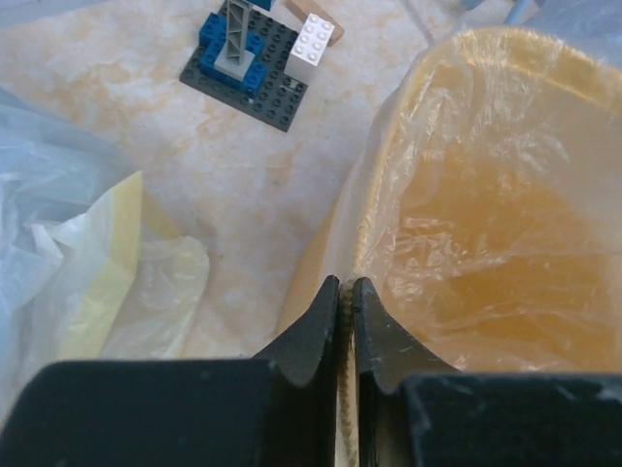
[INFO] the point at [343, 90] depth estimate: 0.524 m.
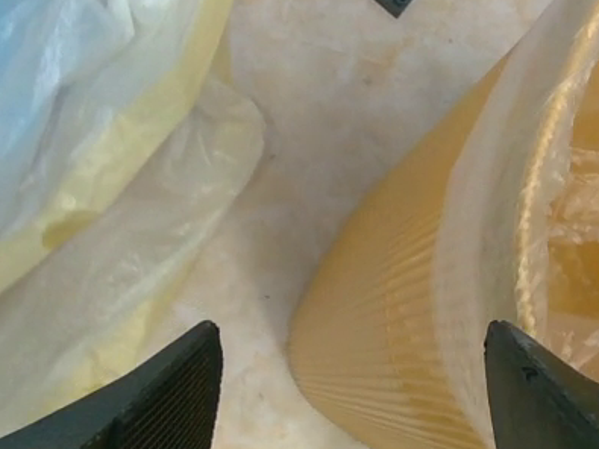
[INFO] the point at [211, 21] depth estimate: 0.314 m.
